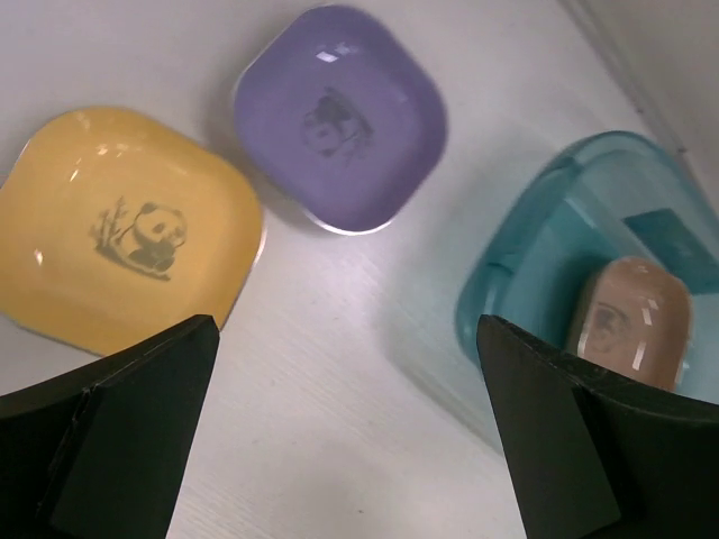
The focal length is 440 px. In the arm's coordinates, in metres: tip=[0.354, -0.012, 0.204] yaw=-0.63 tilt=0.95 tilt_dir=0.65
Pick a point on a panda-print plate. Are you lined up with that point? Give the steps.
Panda-print plate: pixel (130, 235)
Spot straight below the gripper: (259, 300)
Gap right in the image ≈ -0.086 m
Gap up in the image ≈ 0.045 m
Image right, in the arm's axes = (cos(yaw), sin(yaw)) = (cos(-0.63), sin(-0.63)) = (0.808, -0.589)
Image up, in the arm's axes = (-sin(yaw), cos(yaw)) = (0.589, 0.808)
Move = gap right × image right + gap up × image up = -0.086 × (0.808, -0.589) + 0.045 × (0.589, 0.808) = (-0.043, 0.087) m
New position = tip + move = (0.354, -0.012) + (-0.043, 0.087) = (0.311, 0.075) m
Distance to move = √((-0.043)² + 0.087²) = 0.097 m
Lined up (within 0.02 m)? 0.097 ≥ 0.02, so no
